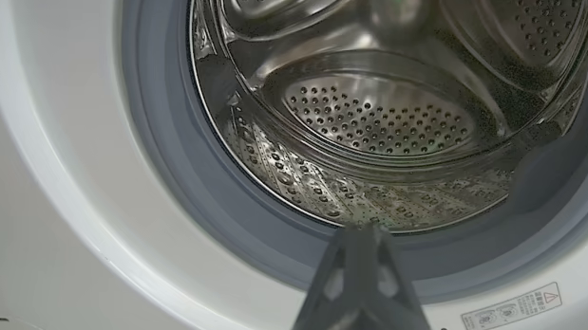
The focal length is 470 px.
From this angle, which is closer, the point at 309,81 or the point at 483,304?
the point at 483,304

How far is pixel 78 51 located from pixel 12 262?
0.674 feet

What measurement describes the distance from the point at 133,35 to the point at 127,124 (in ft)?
0.216

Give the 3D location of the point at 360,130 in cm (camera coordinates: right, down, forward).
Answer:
(10.3, -5.4, 72.4)

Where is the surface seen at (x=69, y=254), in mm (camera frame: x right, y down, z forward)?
(-179, 74, 402)

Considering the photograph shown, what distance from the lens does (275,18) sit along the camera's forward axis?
0.683 meters

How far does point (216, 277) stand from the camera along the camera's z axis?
1.336ft

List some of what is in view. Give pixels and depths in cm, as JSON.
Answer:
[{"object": "grey seal", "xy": [163, 166], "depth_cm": 36.0}]

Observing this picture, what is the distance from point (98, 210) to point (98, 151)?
0.173 ft

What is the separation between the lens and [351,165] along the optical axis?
2.420ft

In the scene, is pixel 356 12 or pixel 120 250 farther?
pixel 356 12

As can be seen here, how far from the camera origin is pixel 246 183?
1.422 ft

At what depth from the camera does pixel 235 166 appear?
1.430 feet

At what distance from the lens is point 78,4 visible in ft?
1.047

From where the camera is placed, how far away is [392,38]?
0.650 meters

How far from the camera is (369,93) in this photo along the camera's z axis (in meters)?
0.694

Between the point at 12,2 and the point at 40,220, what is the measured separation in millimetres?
160
